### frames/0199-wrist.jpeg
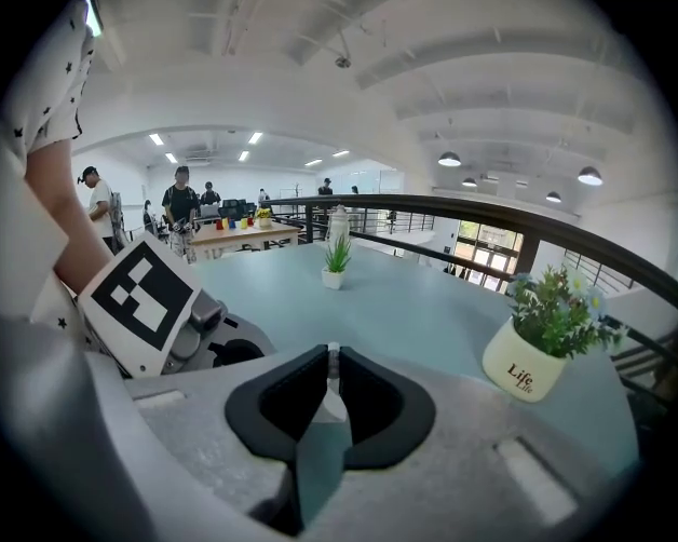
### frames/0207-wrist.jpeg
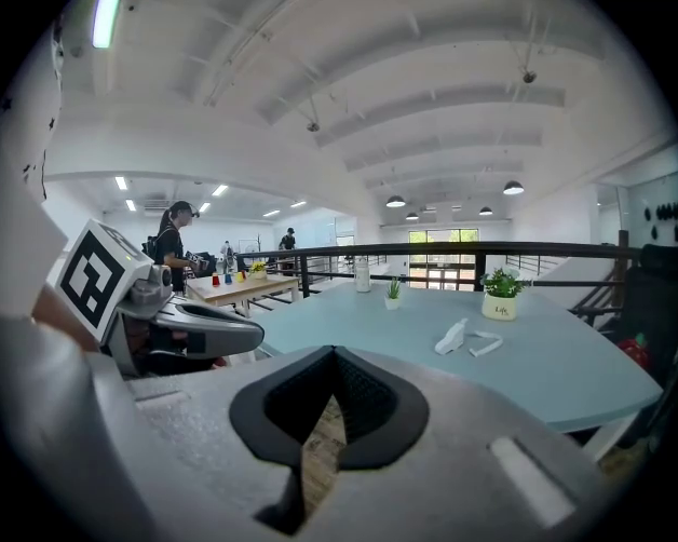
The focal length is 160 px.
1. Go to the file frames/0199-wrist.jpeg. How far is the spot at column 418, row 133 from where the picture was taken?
About 11.2 feet.
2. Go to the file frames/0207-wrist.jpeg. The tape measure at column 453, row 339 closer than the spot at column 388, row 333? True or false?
True
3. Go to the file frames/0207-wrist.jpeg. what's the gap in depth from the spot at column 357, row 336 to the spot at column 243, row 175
Around 6.1 feet deeper.
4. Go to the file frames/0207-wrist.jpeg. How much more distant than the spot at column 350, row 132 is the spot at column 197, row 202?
Depth difference is 4.1 feet.
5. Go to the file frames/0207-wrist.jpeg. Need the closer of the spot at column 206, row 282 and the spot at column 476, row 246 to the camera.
The spot at column 476, row 246 is closer.
